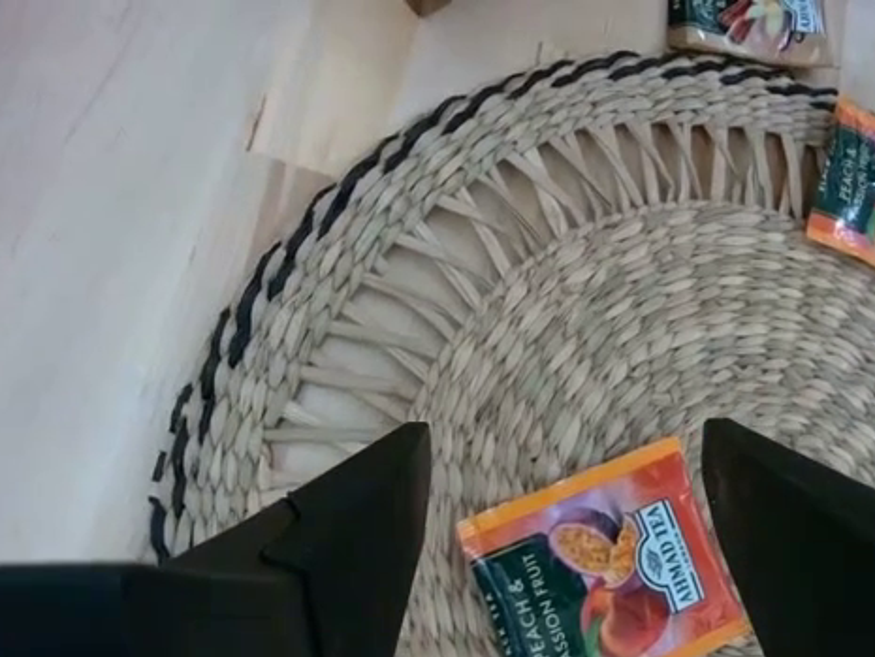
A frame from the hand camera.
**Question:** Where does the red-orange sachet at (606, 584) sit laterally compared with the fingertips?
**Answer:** right by 1.7 centimeters

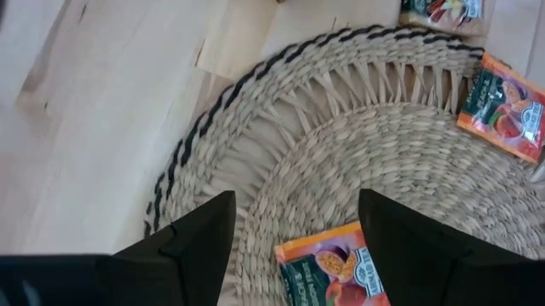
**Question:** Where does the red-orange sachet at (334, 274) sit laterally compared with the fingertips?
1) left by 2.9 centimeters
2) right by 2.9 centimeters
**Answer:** 2)

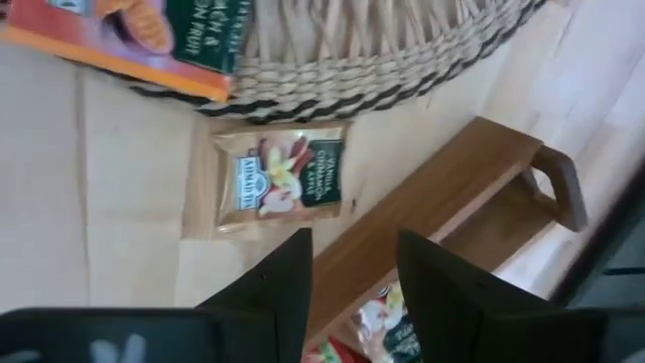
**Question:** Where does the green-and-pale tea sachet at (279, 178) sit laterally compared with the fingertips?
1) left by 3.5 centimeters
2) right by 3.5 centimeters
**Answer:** 1)

